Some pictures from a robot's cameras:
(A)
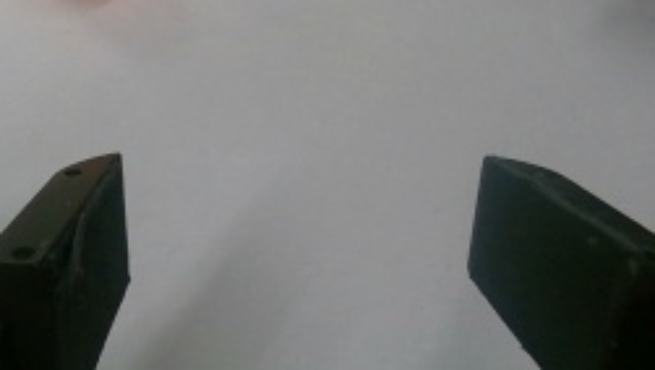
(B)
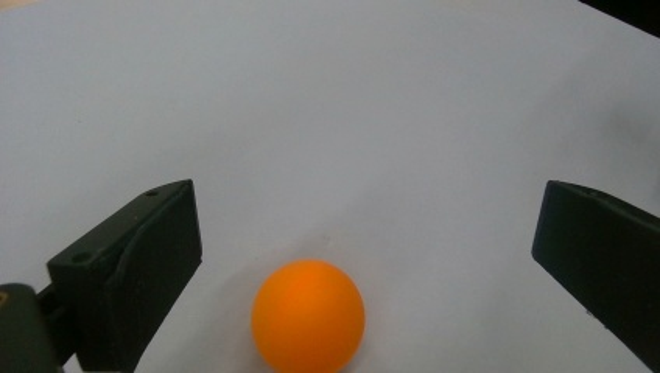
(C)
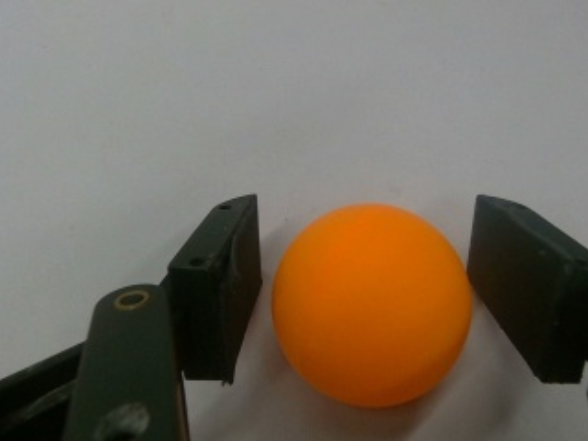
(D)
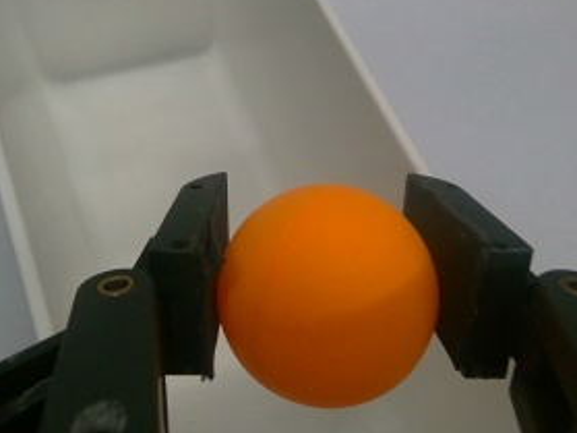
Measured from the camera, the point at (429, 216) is 9 cm away.
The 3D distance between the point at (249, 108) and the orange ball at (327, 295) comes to 16 cm.
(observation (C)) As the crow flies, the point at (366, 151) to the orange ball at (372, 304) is 7 cm.
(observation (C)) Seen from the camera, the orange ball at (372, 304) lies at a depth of 7 cm.
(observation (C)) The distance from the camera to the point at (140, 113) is 14 cm.
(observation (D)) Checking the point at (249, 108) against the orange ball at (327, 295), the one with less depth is the orange ball at (327, 295).
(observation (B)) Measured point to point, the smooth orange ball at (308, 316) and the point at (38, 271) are 12 cm apart.
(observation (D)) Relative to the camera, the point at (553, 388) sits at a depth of 7 cm.
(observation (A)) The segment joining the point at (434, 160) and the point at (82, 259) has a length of 14 cm.
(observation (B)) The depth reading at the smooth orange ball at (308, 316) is 11 cm.
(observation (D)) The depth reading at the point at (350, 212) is 9 cm.
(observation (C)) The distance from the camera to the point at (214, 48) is 16 cm.
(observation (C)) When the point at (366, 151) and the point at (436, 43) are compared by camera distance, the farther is the point at (436, 43).
